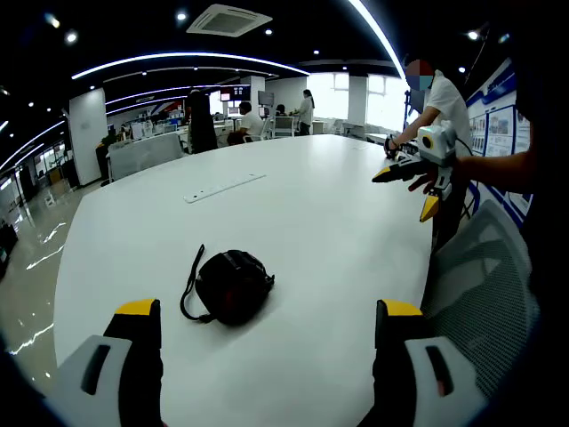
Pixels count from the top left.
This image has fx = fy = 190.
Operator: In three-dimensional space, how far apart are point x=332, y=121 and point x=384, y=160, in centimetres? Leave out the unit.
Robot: 503.6
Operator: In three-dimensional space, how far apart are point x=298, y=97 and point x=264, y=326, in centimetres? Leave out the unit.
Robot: 770.7
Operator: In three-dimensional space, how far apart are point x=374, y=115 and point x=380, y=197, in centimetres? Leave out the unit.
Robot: 544.5
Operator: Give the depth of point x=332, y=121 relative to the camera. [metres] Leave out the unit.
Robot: 5.126
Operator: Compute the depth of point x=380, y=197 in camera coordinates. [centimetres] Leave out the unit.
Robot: 56.2
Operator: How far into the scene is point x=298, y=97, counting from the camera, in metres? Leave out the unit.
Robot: 6.108
